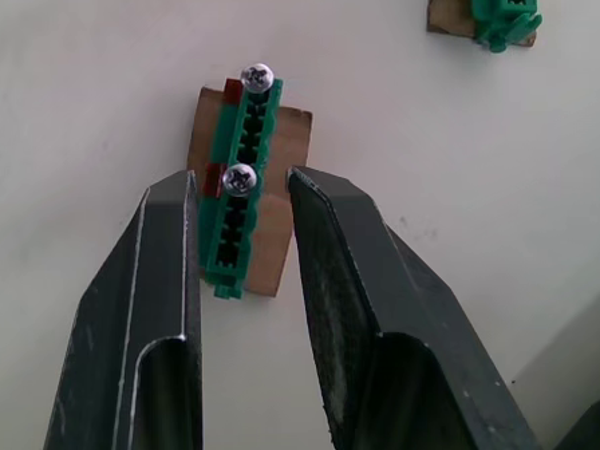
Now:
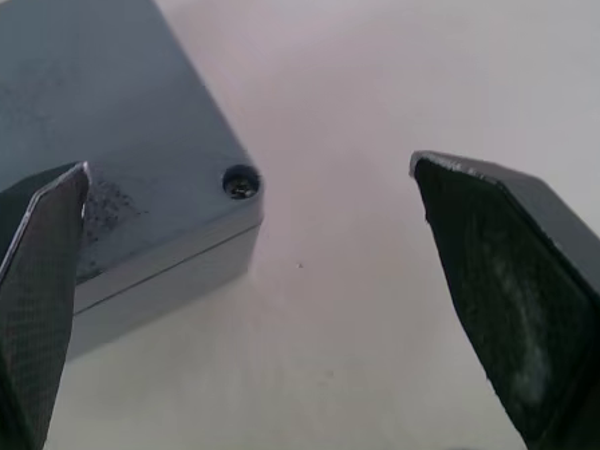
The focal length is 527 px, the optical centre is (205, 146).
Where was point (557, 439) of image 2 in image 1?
on the gripper
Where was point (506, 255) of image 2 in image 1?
on the gripper
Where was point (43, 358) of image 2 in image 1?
on the gripper
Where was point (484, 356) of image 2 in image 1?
on the gripper
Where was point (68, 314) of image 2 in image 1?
on the gripper
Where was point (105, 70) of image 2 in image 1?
out of view
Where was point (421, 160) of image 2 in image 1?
on the gripper
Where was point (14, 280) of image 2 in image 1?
on the gripper
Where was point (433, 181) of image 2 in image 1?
on the gripper
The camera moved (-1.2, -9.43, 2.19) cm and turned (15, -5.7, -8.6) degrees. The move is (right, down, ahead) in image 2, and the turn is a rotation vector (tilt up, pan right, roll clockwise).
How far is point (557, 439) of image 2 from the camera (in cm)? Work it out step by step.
Same point in image 1: it moves with the camera, so can't triangulate
Depth ≈ 6.3 cm
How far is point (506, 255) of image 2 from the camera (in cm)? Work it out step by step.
Same point in image 1: it moves with the camera, so can't triangulate
Depth ≈ 7.0 cm
